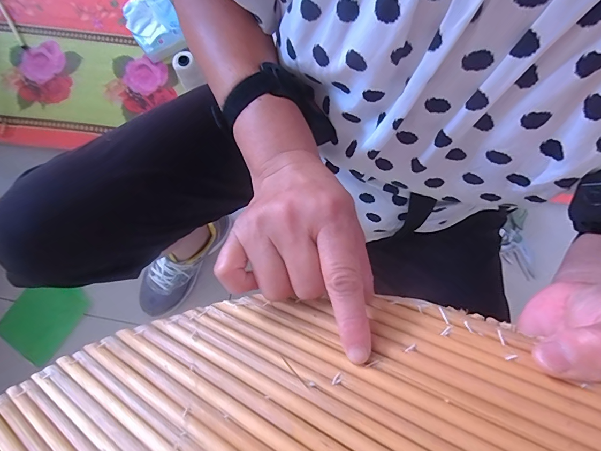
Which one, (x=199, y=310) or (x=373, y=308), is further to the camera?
(x=199, y=310)

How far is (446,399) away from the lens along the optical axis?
0.551 ft

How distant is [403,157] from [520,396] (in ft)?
0.63

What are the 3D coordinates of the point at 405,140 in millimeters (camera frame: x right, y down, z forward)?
(85, -70, 278)

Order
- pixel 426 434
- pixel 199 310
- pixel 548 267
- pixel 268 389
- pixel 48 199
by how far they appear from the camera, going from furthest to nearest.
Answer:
pixel 548 267 → pixel 48 199 → pixel 199 310 → pixel 268 389 → pixel 426 434

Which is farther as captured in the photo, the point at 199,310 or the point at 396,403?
the point at 199,310

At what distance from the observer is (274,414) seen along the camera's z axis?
0.18 metres

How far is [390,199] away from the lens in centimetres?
37.6

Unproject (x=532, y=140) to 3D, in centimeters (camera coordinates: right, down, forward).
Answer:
(15.2, -5.7, 22.5)

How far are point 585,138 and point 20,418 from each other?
0.37 m

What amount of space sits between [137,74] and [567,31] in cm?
83.8

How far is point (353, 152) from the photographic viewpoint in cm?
30.3

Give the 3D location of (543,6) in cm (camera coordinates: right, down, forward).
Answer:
(11.3, -10.2, 15.6)

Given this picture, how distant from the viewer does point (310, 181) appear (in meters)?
0.22

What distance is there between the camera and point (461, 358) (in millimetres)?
180

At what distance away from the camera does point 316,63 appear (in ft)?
0.85

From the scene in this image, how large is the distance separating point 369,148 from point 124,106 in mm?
702

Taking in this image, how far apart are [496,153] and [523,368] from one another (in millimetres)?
146

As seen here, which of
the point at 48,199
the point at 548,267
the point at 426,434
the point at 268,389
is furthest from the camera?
the point at 548,267

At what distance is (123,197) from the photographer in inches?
11.87

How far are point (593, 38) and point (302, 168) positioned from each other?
166 mm

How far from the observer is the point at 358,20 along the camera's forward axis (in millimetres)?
210

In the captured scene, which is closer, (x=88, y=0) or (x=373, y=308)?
(x=373, y=308)
